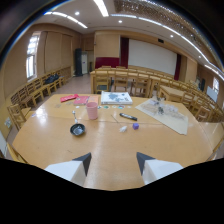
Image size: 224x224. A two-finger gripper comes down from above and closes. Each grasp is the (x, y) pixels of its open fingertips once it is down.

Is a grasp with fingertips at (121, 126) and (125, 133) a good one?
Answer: Yes

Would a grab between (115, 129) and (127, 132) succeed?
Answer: No

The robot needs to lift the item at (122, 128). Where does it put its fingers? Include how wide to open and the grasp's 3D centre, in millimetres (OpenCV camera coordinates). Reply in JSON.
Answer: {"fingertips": [[118, 130], [127, 129]], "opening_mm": 52, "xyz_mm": [67, 104, 518]}

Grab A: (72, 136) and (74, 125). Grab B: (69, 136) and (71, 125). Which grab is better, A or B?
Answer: A

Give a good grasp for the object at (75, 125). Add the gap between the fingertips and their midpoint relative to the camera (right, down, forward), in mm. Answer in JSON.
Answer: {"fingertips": [[78, 130], [87, 134]], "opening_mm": 66, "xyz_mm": [-170, 117, 480]}

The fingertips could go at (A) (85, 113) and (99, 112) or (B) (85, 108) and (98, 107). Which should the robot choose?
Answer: B

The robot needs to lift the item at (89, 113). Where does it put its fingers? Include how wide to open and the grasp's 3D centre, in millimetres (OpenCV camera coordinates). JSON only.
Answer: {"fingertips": [[85, 109], [98, 107]], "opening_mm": 90, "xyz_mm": [-133, -28, 575]}

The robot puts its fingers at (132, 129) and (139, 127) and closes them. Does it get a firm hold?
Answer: Yes

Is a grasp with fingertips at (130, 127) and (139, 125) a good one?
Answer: Yes

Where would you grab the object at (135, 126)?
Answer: [[130, 125], [139, 128]]

